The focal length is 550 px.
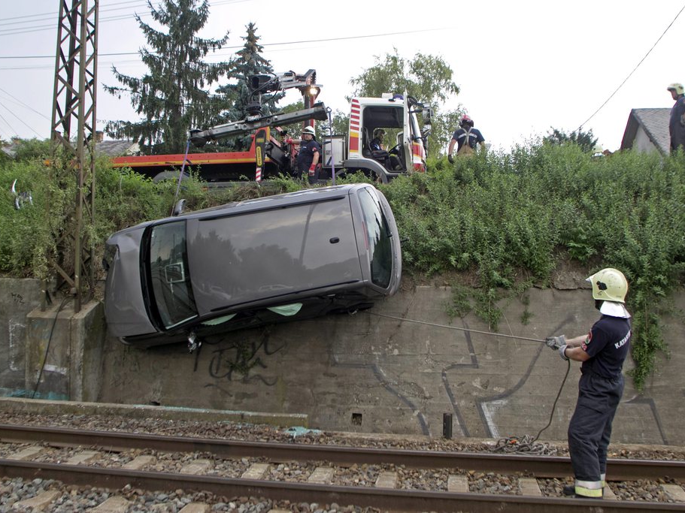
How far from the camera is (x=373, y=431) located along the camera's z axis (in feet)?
24.1

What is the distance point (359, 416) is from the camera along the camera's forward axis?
24.6ft

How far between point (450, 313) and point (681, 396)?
2996mm

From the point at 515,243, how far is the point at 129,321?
5.37 m

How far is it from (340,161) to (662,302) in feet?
23.7

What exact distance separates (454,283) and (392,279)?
53.4 inches

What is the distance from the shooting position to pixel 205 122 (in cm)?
2831

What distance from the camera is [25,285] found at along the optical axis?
9211mm

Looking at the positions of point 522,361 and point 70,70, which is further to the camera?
point 70,70

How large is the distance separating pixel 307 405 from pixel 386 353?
1.32m

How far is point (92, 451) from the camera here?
6.26 meters

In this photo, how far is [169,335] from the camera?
7.45 meters

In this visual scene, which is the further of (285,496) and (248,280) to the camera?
(248,280)

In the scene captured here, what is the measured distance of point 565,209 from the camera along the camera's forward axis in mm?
8144

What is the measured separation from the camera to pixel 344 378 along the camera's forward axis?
765 cm

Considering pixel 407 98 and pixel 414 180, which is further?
pixel 407 98

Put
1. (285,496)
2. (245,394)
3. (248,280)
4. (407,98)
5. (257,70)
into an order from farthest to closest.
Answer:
(257,70) → (407,98) → (245,394) → (248,280) → (285,496)

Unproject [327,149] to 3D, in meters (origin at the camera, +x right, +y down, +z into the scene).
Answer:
(-0.34, -2.41, 12.42)

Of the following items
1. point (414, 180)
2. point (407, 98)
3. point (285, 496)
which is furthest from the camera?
point (407, 98)

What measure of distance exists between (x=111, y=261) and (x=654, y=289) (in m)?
7.12

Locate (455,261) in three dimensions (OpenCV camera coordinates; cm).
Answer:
(160, 7, 779)

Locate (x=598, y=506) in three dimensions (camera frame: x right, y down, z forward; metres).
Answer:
(2.04, 1.99, 4.35)

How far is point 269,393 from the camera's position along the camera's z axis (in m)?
7.87
